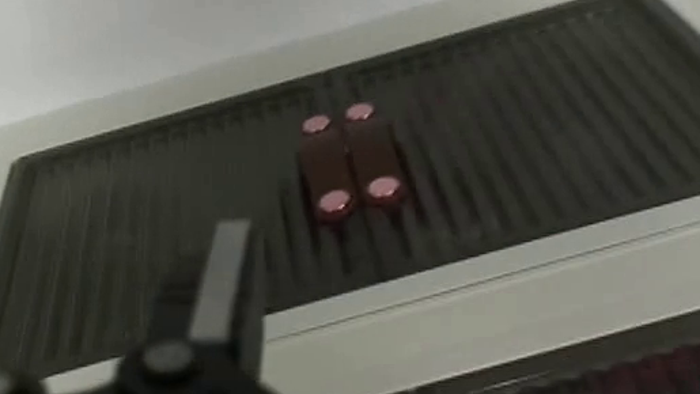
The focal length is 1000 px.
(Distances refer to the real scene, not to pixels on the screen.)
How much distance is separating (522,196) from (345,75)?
161 millimetres

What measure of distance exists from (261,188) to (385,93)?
3.72 inches

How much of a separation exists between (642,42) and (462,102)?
0.10 metres

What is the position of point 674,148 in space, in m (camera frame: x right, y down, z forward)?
(0.150, -0.023, 0.459)

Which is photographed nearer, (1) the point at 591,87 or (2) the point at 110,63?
(1) the point at 591,87

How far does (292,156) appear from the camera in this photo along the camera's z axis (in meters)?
0.54

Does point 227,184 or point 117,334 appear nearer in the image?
point 117,334

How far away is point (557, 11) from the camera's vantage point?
0.58m

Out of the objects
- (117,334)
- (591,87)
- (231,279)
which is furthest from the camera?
(591,87)

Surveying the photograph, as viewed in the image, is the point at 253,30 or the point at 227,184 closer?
the point at 227,184

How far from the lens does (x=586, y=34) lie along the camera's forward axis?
1.831 feet

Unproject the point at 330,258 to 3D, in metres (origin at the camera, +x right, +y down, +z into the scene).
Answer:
(-0.009, 0.028, 0.465)

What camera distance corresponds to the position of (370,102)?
1.825ft

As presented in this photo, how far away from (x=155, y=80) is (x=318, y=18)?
111mm

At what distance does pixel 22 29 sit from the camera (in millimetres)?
600

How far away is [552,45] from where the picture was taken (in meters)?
0.56

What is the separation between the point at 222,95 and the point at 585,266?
0.898 ft

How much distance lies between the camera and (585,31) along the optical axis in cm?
56.2

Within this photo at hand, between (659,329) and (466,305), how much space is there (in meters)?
0.08

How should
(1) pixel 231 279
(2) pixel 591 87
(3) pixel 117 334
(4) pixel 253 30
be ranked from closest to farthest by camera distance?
(1) pixel 231 279, (3) pixel 117 334, (2) pixel 591 87, (4) pixel 253 30

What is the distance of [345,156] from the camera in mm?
518

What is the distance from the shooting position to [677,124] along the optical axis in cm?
47.3

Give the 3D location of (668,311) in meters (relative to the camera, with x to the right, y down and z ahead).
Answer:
(0.122, 0.044, 0.385)
